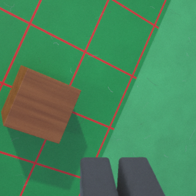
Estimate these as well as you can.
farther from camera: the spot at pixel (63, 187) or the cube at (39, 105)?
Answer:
the spot at pixel (63, 187)
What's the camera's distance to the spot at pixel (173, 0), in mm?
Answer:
262mm
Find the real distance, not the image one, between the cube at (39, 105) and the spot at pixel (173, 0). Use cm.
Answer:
18.0cm
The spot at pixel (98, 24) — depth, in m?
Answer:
0.233m
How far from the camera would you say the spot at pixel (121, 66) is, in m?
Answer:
0.250m
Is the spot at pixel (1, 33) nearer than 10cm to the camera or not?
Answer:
no
